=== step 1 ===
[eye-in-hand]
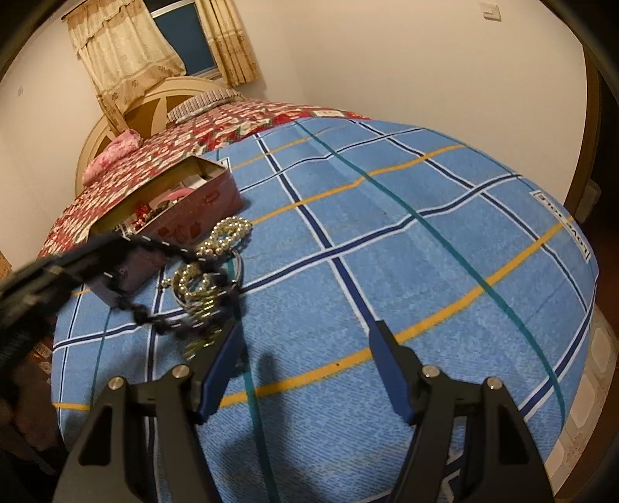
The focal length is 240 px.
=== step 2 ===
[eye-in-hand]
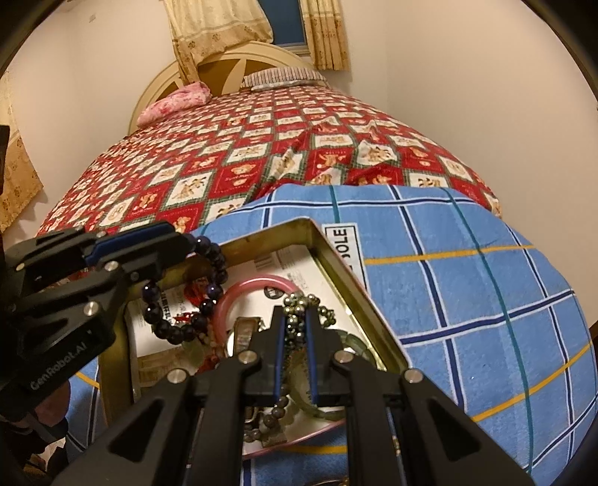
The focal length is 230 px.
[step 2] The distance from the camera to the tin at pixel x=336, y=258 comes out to 16.3 centimetres.
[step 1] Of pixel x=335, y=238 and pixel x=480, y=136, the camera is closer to pixel x=335, y=238.
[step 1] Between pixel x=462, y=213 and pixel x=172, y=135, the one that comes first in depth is pixel x=462, y=213.
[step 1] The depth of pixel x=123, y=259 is 11.2 centimetres.
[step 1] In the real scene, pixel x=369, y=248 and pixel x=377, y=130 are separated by 23.2 centimetres, point to point.
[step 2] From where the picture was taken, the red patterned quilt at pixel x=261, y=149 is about 41.7 centimetres away.
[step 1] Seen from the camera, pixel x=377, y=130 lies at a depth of 29.1 centimetres.
